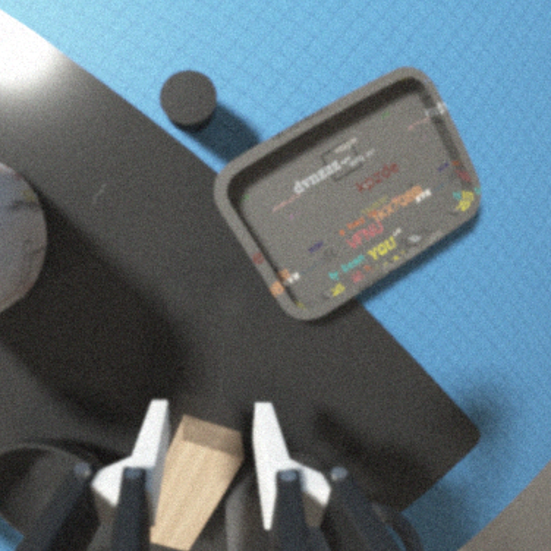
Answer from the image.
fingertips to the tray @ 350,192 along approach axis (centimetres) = 5.4
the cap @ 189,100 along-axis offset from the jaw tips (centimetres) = 2.8
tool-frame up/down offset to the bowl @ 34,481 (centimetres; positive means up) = -8.6
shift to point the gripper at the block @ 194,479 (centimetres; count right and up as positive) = (-1.0, -5.9)
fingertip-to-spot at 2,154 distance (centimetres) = 15.4
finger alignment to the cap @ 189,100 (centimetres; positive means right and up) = (-0.8, 11.6)
